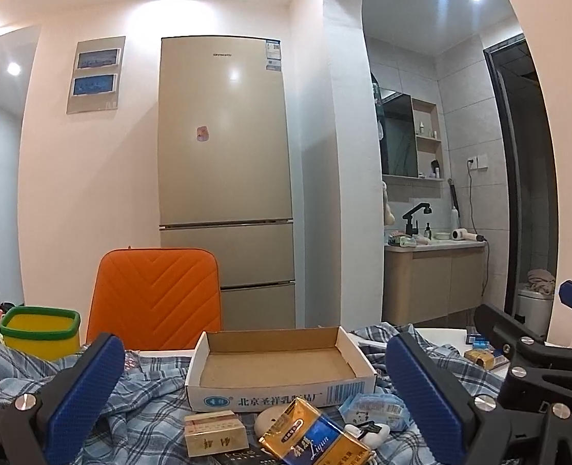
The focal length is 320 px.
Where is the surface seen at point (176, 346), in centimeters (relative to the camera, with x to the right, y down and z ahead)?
(-26.2, 27.6, 69.4)

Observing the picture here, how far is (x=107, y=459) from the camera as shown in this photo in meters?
0.211

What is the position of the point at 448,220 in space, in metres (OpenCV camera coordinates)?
(1.234, -0.099, 2.171)

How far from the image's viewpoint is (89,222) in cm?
147.2

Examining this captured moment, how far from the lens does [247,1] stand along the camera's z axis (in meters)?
1.709

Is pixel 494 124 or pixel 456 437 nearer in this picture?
pixel 456 437

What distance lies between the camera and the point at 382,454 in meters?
0.254

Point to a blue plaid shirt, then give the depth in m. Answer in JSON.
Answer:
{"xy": [152, 436], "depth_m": 0.270}

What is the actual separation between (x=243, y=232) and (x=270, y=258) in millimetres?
151

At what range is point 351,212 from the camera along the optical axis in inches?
56.59

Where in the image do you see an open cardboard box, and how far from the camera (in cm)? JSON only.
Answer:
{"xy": [281, 369], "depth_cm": 46.1}

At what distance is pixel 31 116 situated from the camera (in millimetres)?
1321

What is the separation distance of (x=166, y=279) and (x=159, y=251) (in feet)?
0.256

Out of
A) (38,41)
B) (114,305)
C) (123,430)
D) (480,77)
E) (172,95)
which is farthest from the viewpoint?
(480,77)

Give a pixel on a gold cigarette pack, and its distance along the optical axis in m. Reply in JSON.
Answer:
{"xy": [317, 447], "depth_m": 0.220}

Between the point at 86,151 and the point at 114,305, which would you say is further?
the point at 86,151

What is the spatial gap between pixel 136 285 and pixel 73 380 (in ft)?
2.403

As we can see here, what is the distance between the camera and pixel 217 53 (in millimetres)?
1159

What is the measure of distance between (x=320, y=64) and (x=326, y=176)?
605 mm

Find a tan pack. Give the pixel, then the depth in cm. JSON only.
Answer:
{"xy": [215, 431], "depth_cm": 23.4}

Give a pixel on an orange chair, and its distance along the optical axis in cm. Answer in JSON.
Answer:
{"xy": [152, 298], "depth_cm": 72.1}

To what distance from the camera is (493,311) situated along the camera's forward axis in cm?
14.6
